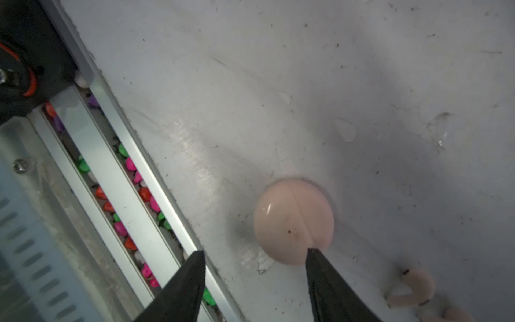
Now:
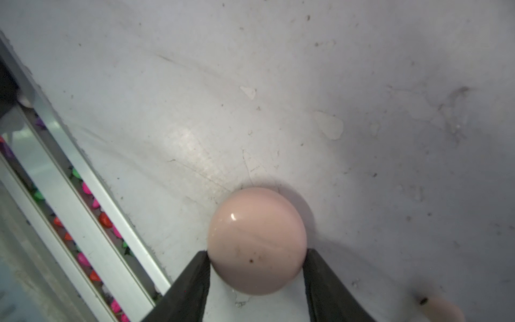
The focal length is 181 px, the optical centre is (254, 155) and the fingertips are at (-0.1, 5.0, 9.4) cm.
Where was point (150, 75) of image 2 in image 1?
[204, 73]
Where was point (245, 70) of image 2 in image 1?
[284, 79]
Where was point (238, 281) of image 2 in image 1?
[271, 249]
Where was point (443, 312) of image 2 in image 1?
[420, 281]
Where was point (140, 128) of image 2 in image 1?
[190, 116]
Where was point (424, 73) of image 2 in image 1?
[419, 98]
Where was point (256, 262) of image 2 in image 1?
[293, 234]
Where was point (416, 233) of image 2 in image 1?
[403, 219]
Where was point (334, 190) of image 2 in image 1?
[345, 182]
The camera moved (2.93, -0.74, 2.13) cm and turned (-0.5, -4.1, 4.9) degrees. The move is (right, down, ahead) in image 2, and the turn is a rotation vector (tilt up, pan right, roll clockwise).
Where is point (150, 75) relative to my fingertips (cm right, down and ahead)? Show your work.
In image 1: (204, 73)
Lens distortion: small
Corrected for the turn = (204, 73) rotated by (0.5, 4.1, -4.9) degrees = (211, 77)
Parallax in x = 211 − 150 = 61 px
Pixels from centre = 211 − 254 = -43 px
Depth = (focal length × move right − pixels from centre × move ahead) / parallax = (181 × 2.93 − (-43) × 2.13) / 61 = (530.33 − (-91.59)) / 61 = 621.92 / 61 = 10.2 cm
Right of the camera ≈ -5.8 cm
Down from the camera ≈ -4.3 cm
From the fingertips = (right, down, depth) − fingertips = (-5.8, -4.3, 10.2) − (-0.1, 5.0, 9.4) = (-5.7, -9.3, 0.8) cm
If I closed now, would that point be between the fingertips? no
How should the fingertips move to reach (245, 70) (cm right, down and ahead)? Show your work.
In image 1: (284, 79)
Lens distortion: small
Corrected for the turn = (284, 79) rotated by (0.5, 4.1, -4.9) degrees = (291, 73)
Parallax in x = 291 − 245 = 46 px
Pixels from centre = 291 − 254 = 37 px
Depth = (focal length × move right − pixels from centre × move ahead) / parallax = (181 × 2.93 − 37 × 2.13) / 46 = (530.33 − 78.81) / 46 = 451.52 / 46 = 9.8 cm
Right of the camera ≈ -0.5 cm
Down from the camera ≈ -4.3 cm
From the fingertips = (right, down, depth) − fingertips = (-0.5, -4.3, 9.8) − (-0.1, 5.0, 9.4) = (-0.4, -9.3, 0.4) cm
If I closed now, would that point be between the fingertips? no
